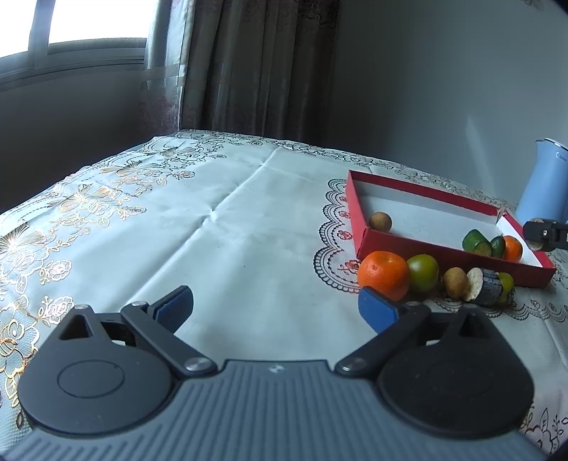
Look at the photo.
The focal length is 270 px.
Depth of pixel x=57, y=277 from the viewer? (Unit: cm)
Roughly 16.0 cm.

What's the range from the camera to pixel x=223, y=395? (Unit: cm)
Roughly 4.9 cm from the viewpoint.

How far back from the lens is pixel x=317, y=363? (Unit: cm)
Its depth is about 6.1 cm.

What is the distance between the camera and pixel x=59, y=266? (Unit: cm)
Pixel x=59, y=266 sits about 17.1 cm away.

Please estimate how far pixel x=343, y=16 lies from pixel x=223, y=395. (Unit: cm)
149.1 cm or so.

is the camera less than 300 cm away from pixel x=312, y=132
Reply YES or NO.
YES

